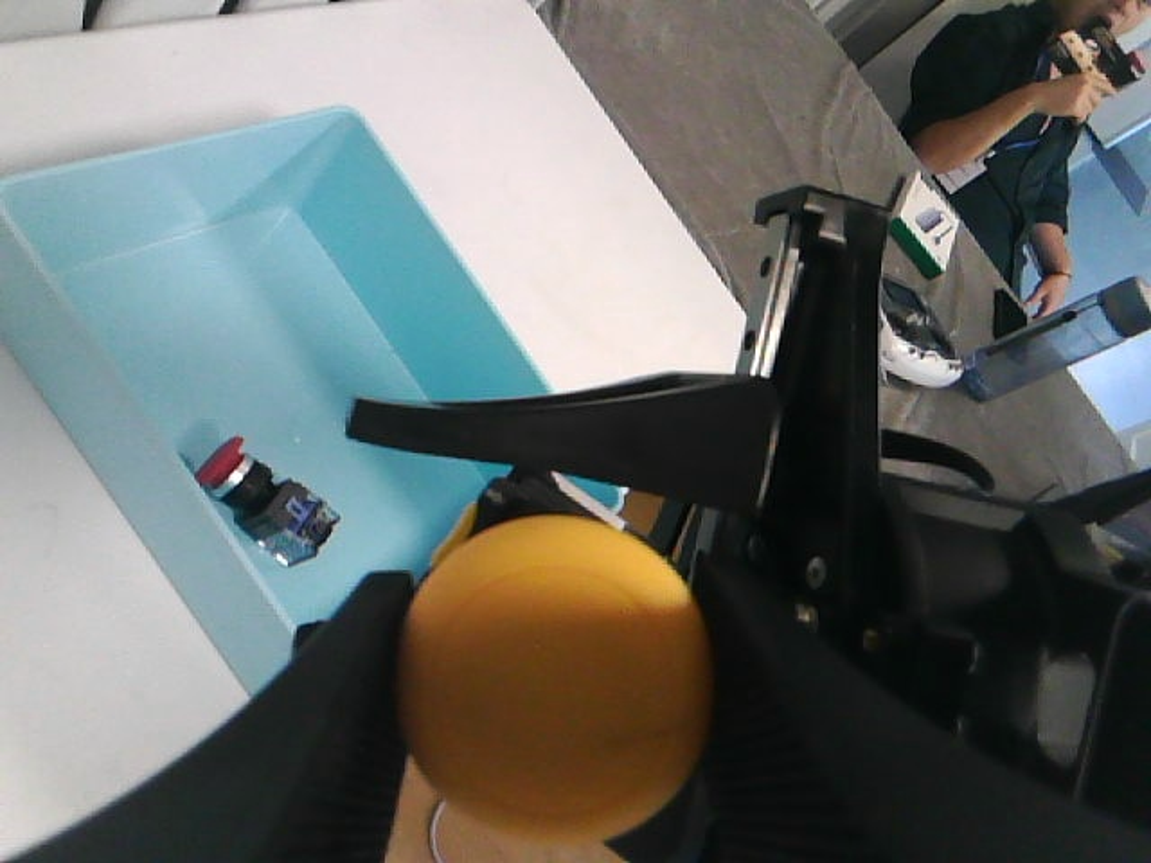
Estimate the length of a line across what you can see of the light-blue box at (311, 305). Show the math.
Physical size ≈ 24.8 cm
Edge pixels: (89, 461), (433, 221)
Size in pixels = sqrt((433 - 89)^2 + (461 - 221)^2) = 419 px
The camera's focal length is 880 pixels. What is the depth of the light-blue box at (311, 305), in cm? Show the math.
Depth = focal length * physical size / size in pixels = 880 * 24.8 / 419 = 52.1 cm
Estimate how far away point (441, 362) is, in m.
0.62
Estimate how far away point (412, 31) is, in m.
0.81
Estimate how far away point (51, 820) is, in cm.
41.0
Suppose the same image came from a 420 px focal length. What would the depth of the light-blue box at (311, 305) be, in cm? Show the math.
Depth = focal length * physical size / size in pixels = 420 * 24.8 / 419 = 24.9 cm
